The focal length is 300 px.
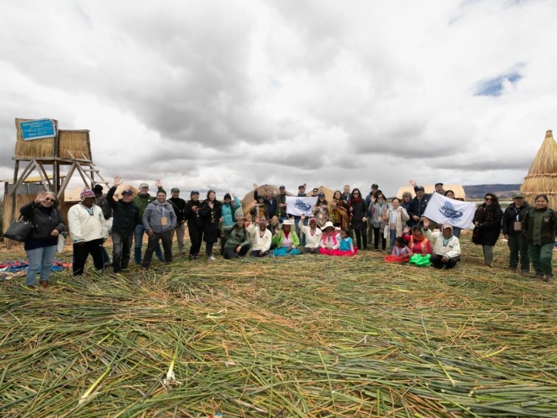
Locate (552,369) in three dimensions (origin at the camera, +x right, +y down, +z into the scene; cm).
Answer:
(247, 144, 262)

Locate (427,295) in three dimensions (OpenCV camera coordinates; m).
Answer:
(2.30, 1.34, 4.57)

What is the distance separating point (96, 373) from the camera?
9.19ft

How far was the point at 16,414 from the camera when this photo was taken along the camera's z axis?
2.40 metres

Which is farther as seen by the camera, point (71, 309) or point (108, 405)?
point (71, 309)

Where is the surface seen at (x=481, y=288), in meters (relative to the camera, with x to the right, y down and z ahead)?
(3.44, 1.35, 4.98)

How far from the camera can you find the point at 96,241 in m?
5.87

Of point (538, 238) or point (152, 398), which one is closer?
point (152, 398)

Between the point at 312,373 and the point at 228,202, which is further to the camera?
the point at 228,202

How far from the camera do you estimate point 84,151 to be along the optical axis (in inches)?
436

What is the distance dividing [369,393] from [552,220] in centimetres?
577

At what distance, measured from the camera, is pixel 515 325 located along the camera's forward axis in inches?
138

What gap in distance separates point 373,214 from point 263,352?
684 centimetres

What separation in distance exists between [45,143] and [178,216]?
638 centimetres

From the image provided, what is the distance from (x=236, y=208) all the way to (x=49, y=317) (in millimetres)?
5172

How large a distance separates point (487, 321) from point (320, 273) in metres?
2.84

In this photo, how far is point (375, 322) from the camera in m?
3.60

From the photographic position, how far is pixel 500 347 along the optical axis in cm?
306

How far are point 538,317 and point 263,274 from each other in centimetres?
416

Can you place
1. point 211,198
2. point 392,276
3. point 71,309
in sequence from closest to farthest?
point 71,309 < point 392,276 < point 211,198

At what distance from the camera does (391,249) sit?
7.94 metres

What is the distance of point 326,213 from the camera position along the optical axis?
9139mm

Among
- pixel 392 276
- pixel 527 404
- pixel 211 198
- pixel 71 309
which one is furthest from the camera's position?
pixel 211 198
